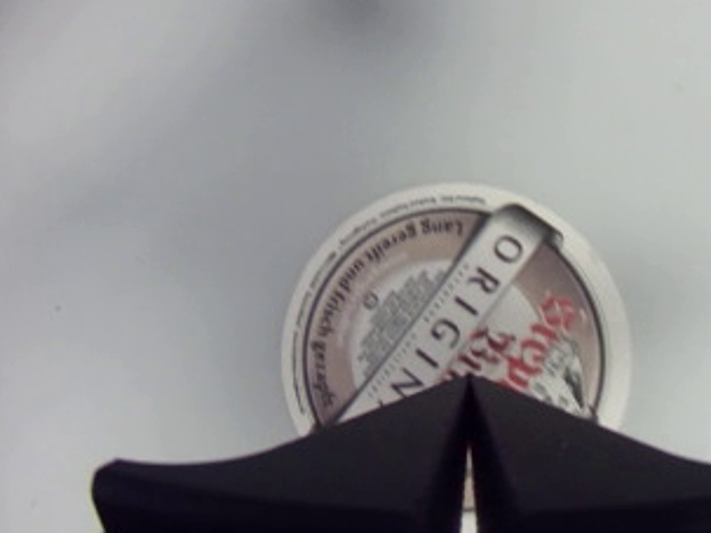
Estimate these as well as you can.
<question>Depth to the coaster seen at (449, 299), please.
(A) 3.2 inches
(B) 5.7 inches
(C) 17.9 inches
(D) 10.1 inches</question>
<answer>B</answer>
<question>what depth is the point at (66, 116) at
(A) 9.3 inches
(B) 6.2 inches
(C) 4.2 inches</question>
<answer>A</answer>
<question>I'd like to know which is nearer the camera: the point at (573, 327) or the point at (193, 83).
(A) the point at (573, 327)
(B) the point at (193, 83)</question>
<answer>A</answer>
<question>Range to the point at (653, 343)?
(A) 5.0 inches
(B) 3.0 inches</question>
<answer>A</answer>
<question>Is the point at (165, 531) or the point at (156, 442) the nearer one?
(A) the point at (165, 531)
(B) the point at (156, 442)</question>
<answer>A</answer>
